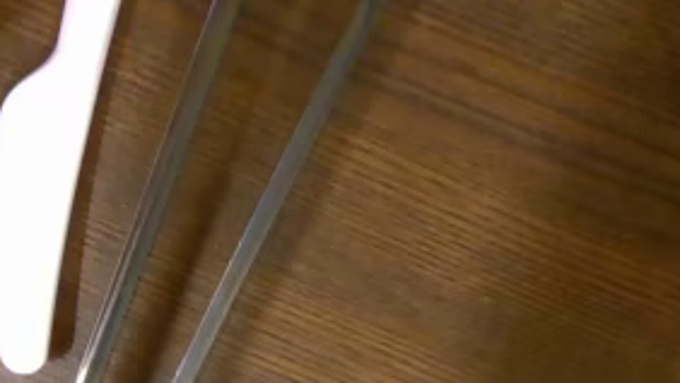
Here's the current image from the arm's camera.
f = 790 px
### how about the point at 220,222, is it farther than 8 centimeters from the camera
yes

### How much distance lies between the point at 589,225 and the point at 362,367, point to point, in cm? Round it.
7 centimeters

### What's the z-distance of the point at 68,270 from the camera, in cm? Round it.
22 centimeters

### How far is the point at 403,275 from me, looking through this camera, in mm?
203 millimeters

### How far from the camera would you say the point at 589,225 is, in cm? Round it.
19 centimeters

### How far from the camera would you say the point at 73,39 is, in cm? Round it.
21 centimeters

